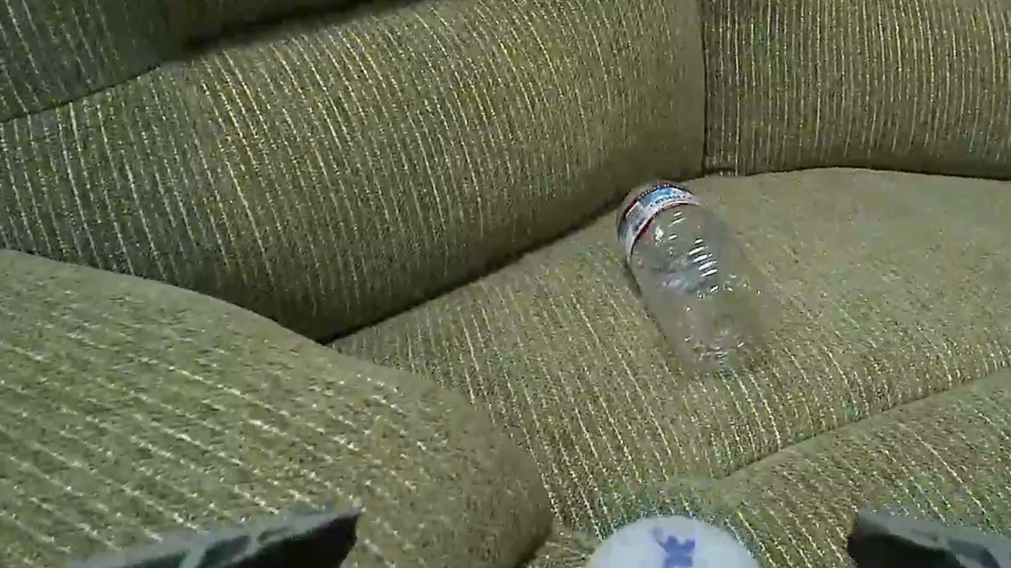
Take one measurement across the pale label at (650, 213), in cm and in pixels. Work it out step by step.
Actual span ≈ 5.4 cm
Edge pixels: (619, 240), (680, 188)
Apparent span = √((680 - 619)² + (240 - 188)²) = 80 px
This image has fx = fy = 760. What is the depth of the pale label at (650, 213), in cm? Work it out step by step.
Depth = focal length · actual span / apparent span = 760 · 5.4 / 80 = 51.3 cm
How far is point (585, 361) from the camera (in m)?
0.47
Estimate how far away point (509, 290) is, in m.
0.56
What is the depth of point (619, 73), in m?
0.61
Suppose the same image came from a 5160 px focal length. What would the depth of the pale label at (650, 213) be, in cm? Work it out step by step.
Depth = focal length · actual span / apparent span = 5160 · 5.4 / 80 = 348.3 cm
